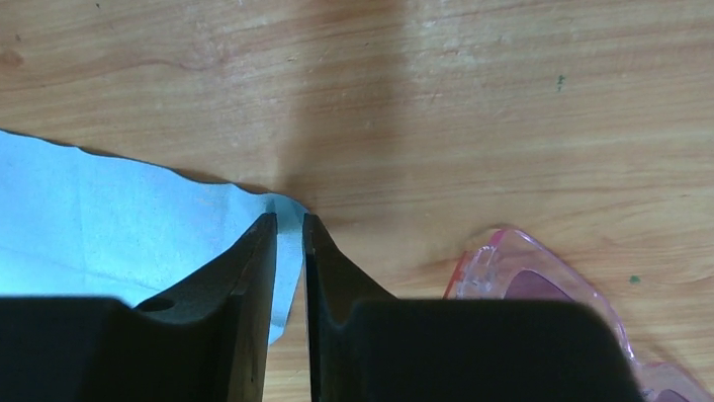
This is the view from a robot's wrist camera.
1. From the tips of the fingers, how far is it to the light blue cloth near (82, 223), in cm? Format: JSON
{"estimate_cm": 8.0}
